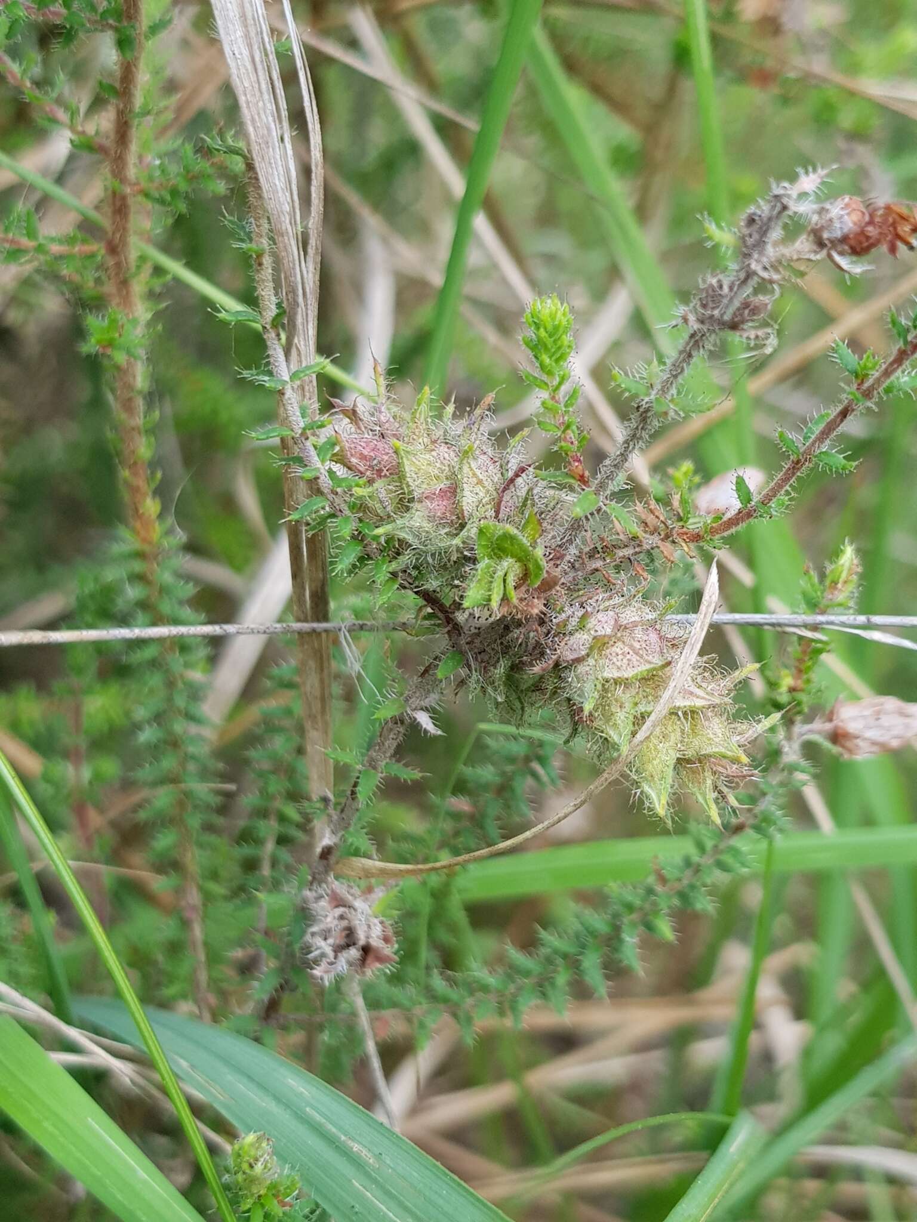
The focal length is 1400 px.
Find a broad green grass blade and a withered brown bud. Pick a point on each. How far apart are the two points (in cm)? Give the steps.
Broad green grass blade: at (651, 292), depth ≈ 16.5 cm
Withered brown bud: at (345, 934), depth ≈ 11.7 cm
Gap across the image ≈ 7.2 cm
Depth gap = 16.5 − 11.7 = 4.8 cm
Total distance = √(gap across the image² + depth gap²) = √(7.2² + 4.8²) = 8.7 cm
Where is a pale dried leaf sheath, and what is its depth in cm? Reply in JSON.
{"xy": [591, 788], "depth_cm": 10.8}
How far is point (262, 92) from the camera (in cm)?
11.2
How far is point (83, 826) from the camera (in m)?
0.16
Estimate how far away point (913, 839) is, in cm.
14.8
